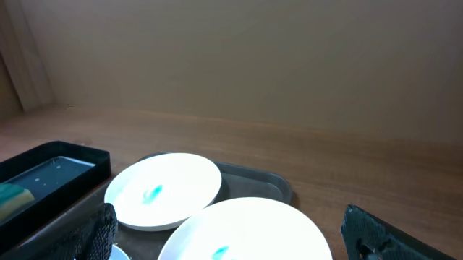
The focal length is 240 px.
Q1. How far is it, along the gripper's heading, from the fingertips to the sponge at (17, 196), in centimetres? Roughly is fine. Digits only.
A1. 21

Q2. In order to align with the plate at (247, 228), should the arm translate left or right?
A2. right

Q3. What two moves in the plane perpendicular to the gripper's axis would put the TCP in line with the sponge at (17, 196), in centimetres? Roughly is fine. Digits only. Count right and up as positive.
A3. -33, -17

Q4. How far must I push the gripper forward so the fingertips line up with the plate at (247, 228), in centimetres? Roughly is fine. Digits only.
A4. 15

